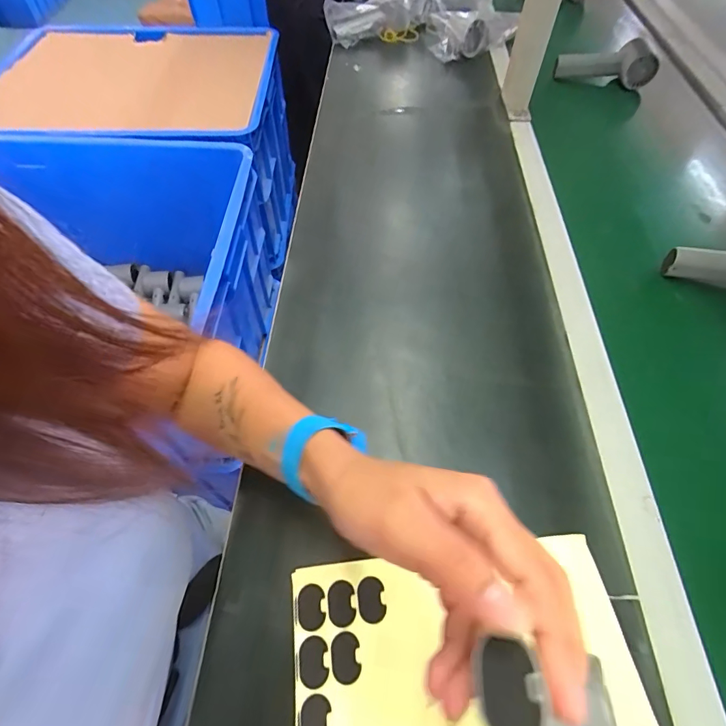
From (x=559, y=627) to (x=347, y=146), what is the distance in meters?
0.751

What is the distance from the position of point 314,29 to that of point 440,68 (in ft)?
1.441

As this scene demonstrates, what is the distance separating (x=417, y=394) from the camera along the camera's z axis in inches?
15.84

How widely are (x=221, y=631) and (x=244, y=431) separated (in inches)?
5.90

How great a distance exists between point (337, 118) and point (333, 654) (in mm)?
800

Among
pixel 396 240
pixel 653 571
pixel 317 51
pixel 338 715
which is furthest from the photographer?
pixel 317 51

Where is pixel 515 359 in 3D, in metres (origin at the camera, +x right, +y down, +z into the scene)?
(0.151, -0.004, 0.408)

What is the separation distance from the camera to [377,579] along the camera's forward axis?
0.308 m

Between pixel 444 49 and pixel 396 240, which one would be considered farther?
pixel 444 49

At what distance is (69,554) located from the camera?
0.560 ft

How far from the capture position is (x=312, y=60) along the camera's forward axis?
106.6 cm

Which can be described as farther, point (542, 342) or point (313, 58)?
point (313, 58)

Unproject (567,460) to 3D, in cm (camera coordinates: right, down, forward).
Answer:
(17.1, 8.1, 34.5)

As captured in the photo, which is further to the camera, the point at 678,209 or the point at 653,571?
the point at 678,209

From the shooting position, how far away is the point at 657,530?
0.312 meters

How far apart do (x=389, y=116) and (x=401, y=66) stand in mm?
226

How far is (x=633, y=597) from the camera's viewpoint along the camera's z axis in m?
0.289

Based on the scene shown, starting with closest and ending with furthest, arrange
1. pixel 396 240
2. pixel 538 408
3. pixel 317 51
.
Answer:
pixel 538 408 < pixel 396 240 < pixel 317 51

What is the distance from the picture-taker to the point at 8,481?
6.16 inches

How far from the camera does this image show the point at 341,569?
31.1cm

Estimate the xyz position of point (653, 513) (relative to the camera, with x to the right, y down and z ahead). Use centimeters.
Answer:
(22.4, 11.7, 31.8)

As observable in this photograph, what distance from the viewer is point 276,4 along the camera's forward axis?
1.032 metres

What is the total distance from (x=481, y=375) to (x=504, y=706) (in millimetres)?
292
